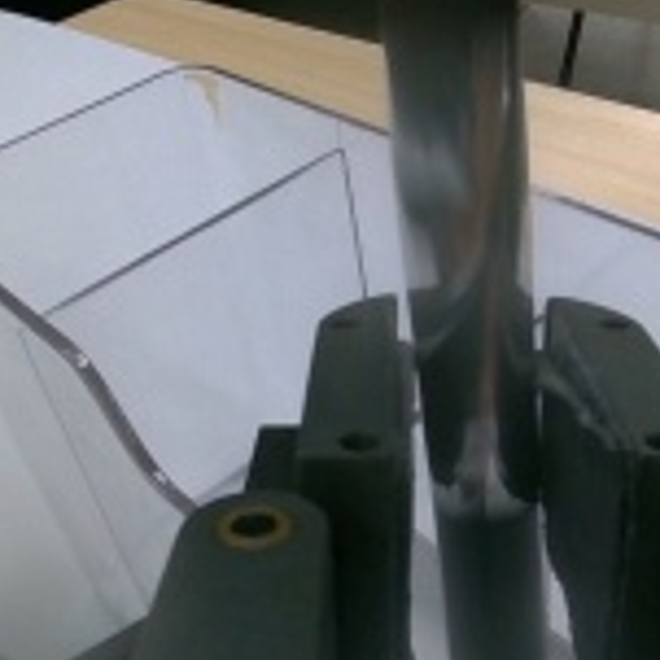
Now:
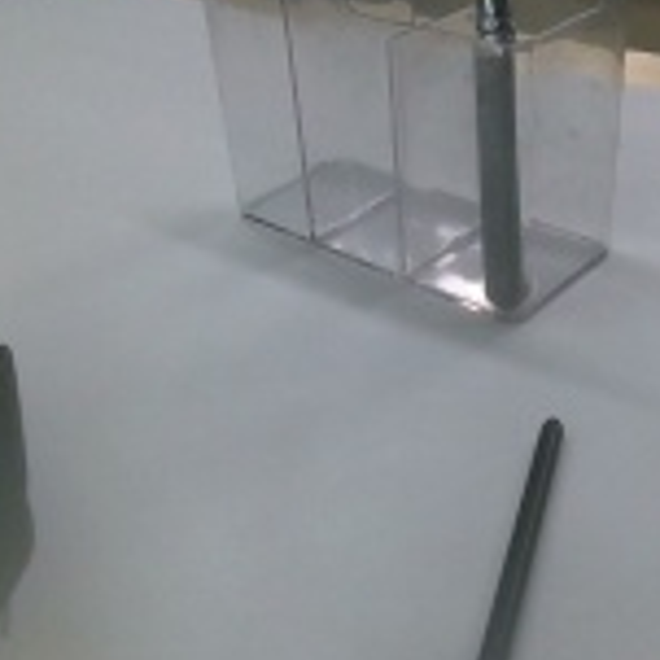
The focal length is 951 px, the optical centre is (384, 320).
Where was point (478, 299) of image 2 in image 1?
out of view
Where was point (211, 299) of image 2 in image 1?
out of view
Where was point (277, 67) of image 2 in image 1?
[74, 463]
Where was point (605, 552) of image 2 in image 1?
out of view
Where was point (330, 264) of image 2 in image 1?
out of view
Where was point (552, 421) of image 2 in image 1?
out of view
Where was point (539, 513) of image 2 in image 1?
out of view
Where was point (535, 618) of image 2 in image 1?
out of view
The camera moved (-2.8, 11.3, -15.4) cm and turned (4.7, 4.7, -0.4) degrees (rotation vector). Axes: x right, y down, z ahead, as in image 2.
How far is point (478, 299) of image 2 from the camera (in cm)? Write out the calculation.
Same point in image 1: out of view, so can't triangulate
Depth by eye ≈ 28.4 cm
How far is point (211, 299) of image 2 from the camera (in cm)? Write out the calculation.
Same point in image 1: out of view, so can't triangulate
Depth by eye ≈ 30.5 cm
